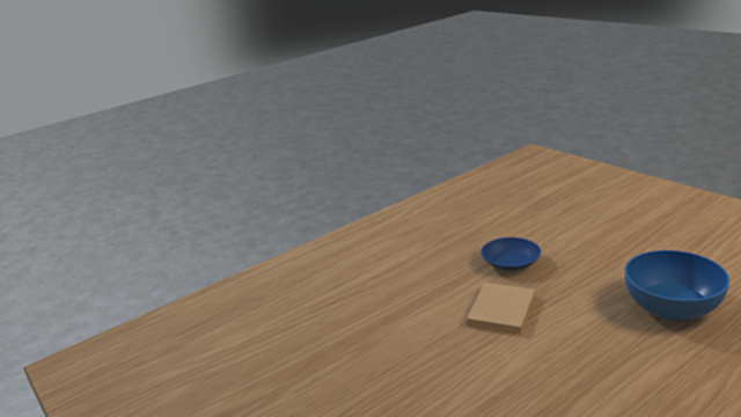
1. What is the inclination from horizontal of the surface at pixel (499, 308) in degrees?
0°
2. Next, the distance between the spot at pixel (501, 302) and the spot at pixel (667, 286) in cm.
21.8 centimeters
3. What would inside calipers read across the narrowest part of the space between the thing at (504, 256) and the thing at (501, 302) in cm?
3.6 centimeters
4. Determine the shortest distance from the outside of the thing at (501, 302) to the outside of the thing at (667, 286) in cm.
11.4 centimeters
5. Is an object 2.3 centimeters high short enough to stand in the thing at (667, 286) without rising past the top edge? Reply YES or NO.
YES
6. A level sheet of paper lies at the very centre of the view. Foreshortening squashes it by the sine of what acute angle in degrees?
25°
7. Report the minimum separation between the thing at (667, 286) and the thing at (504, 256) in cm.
12.7 centimeters
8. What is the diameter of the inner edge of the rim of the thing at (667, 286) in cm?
11.4 centimeters
